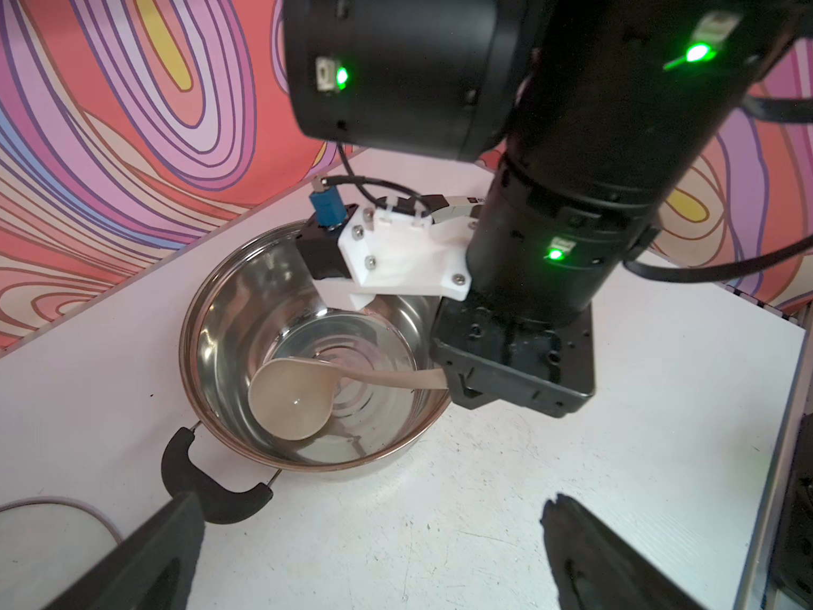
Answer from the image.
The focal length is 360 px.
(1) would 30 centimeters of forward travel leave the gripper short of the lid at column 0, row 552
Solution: Nope.
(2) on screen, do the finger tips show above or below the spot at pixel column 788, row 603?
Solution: In the picture, the finger tips are above the spot at pixel column 788, row 603.
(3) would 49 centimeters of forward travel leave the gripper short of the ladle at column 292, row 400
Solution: Nope.
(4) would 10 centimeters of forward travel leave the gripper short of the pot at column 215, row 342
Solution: Yep.
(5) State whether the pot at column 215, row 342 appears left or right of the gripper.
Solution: Should be left.
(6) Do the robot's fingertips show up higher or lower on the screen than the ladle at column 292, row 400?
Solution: The robot's fingertips are lower in the 2D image.
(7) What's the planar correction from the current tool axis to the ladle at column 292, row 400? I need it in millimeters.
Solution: Go 80 millimeters to the left and 138 millimeters down.
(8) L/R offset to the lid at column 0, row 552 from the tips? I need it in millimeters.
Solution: About 337 millimeters to the left.
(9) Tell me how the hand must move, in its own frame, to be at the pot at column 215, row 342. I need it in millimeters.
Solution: The fingertips will meet the pot at column 215, row 342 after a gripper-frame move of 155 millimeters to the left, 93 millimeters down and 237 millimeters forward.
